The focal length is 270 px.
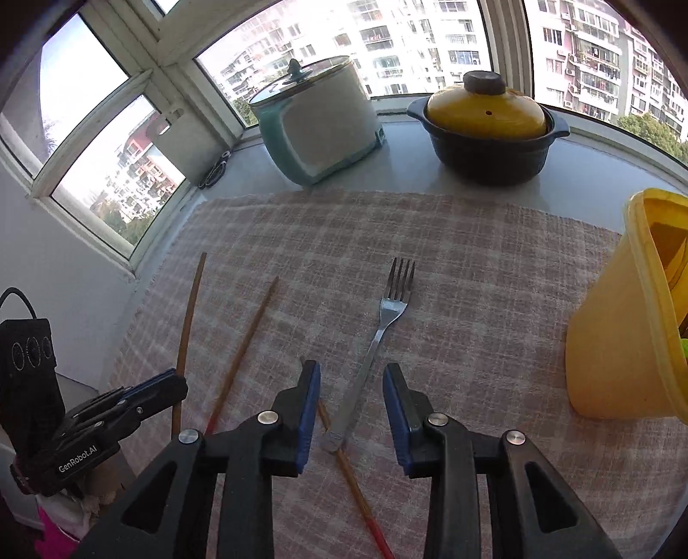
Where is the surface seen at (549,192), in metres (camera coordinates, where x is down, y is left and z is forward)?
(-0.127, -0.242, 0.227)

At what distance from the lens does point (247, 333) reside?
0.285 m

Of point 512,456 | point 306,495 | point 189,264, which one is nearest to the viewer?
point 512,456

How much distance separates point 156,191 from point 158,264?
0.234m

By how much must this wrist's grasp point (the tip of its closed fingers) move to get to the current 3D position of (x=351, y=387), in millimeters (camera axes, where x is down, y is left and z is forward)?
(39, -3, 89)

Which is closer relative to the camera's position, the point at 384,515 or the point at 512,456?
the point at 512,456

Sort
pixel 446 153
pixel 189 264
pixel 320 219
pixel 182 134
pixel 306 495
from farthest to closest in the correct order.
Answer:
pixel 182 134, pixel 189 264, pixel 320 219, pixel 446 153, pixel 306 495

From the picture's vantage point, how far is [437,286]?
23.0cm

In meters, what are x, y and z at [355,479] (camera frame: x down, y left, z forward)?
(0.147, -0.007, 0.180)

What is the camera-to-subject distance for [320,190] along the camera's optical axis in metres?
0.357

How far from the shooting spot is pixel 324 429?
20.9 centimetres

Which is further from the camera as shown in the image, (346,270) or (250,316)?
(250,316)

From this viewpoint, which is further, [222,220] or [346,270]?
[222,220]

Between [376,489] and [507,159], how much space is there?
327 millimetres

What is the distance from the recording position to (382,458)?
7.15 inches

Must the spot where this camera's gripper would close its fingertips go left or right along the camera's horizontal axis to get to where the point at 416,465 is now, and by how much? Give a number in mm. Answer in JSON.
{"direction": "right", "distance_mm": 19}

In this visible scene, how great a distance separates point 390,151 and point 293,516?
469 millimetres

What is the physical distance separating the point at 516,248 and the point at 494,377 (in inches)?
4.99

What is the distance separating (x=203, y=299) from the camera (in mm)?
347

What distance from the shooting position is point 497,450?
64mm

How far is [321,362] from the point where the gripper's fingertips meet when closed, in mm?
115

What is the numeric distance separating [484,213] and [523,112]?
129mm

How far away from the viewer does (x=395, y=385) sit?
0.100 metres

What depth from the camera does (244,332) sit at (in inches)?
11.39

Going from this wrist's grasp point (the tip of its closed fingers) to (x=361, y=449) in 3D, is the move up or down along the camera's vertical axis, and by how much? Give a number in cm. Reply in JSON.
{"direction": "down", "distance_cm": 8.6}

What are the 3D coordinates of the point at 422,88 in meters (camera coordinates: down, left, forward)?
(-0.387, -0.140, 0.357)

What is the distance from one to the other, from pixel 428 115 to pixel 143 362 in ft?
1.840
